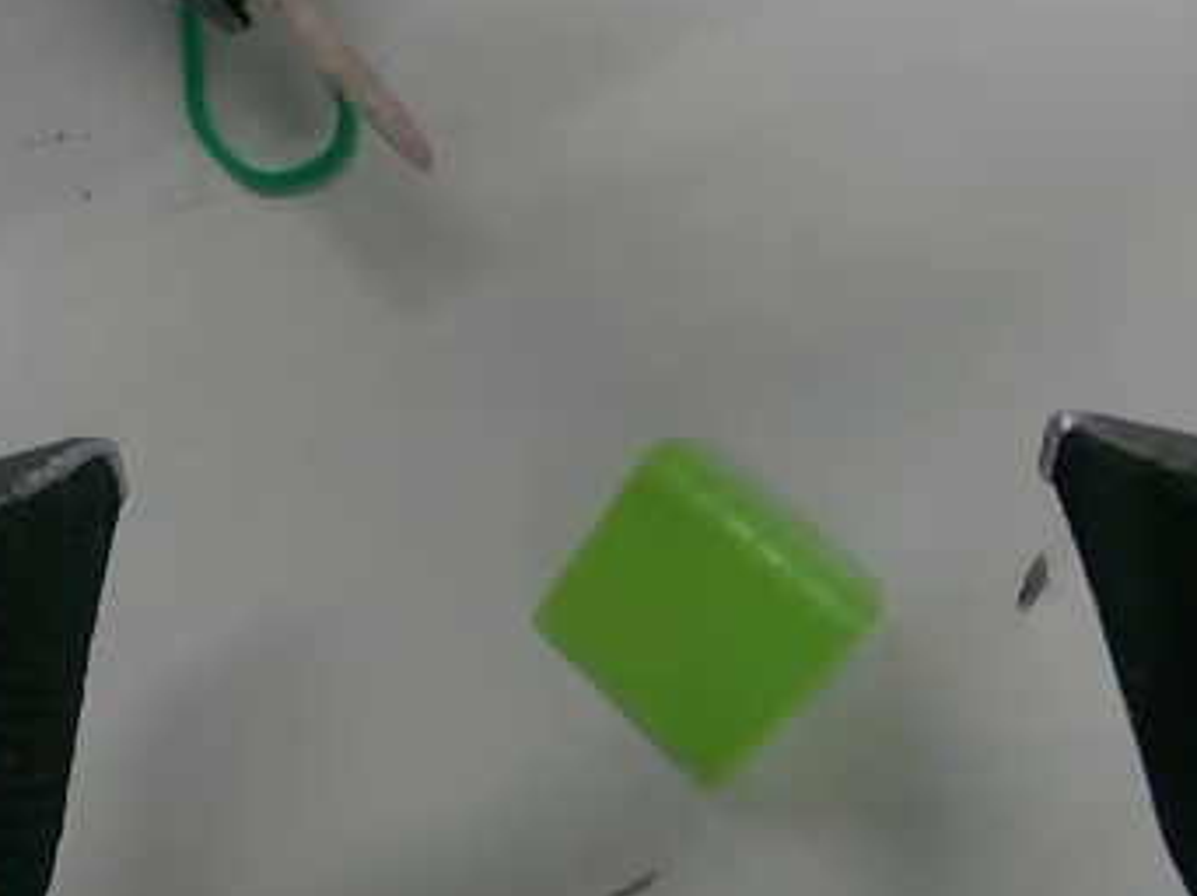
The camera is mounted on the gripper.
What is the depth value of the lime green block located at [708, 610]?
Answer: 5.9 inches.
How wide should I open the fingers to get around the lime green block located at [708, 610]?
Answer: About 1.1 inches across.
